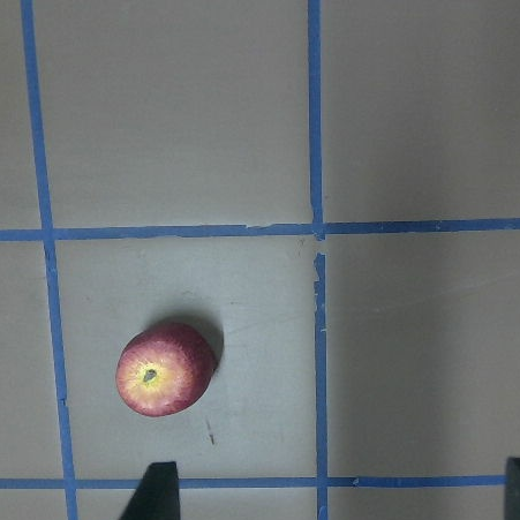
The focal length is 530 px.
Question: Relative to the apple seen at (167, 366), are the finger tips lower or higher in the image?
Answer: Lower.

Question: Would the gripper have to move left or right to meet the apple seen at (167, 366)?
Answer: Left.

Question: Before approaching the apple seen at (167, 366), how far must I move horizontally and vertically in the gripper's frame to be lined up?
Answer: 11.8cm to the left / 4.2cm down.

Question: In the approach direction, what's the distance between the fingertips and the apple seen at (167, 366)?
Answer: Around 26.2cm.

